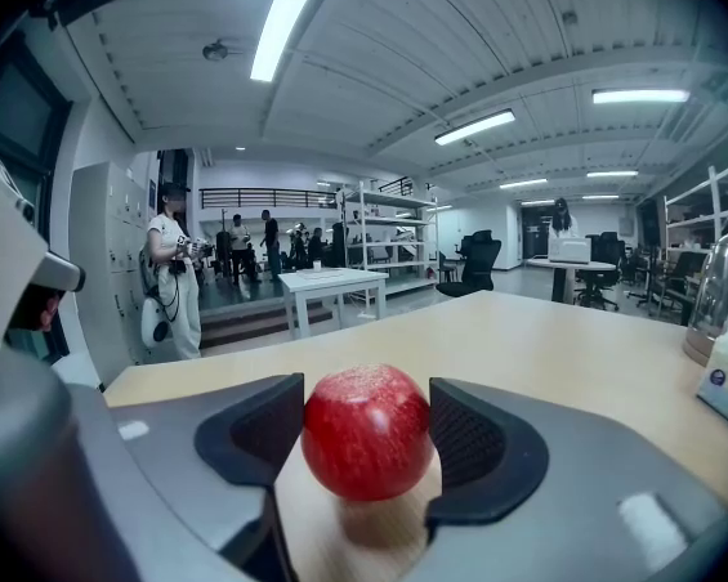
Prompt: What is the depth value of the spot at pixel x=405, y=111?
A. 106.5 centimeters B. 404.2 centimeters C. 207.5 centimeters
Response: C.

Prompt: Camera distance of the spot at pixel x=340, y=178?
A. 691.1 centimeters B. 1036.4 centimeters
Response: A.

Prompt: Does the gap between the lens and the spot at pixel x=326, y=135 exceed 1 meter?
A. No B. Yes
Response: B.

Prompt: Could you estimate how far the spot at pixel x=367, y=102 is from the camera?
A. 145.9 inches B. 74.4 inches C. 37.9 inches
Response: B.

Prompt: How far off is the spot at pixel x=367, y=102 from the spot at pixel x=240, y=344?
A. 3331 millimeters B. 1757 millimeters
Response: A.

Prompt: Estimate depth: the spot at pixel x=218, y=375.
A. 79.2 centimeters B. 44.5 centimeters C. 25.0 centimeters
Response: C.

